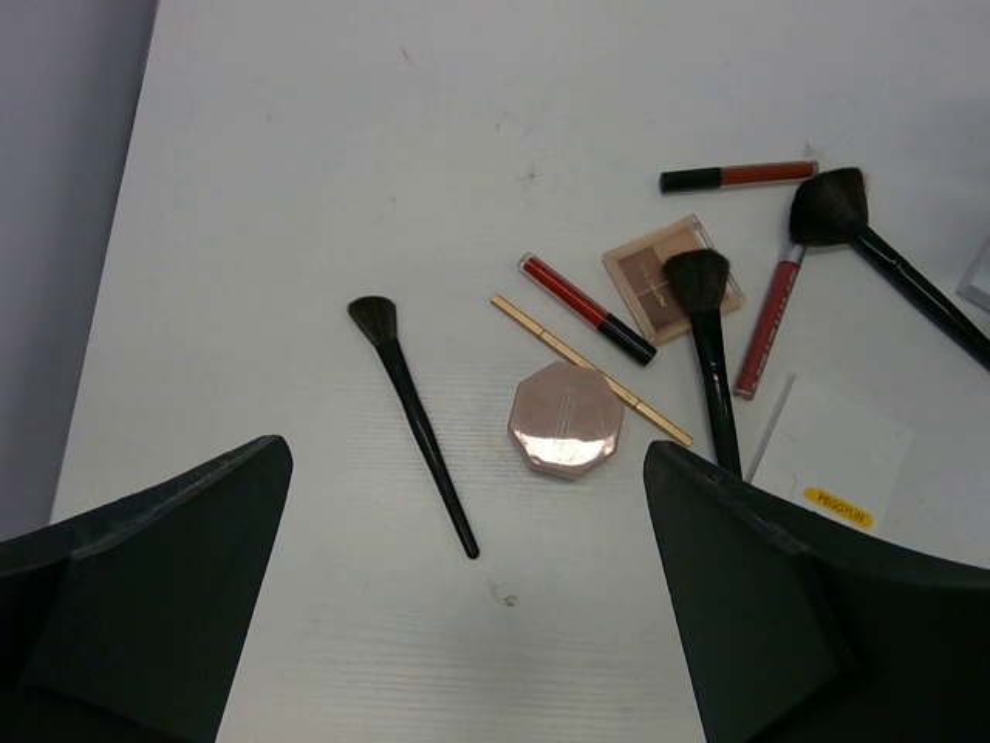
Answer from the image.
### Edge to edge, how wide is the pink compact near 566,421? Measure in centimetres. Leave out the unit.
6

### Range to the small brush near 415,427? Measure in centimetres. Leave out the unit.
36

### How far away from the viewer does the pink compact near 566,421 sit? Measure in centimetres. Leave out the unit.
34

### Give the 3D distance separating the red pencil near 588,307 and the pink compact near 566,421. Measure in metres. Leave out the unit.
0.08

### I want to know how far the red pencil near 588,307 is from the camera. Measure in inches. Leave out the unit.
15

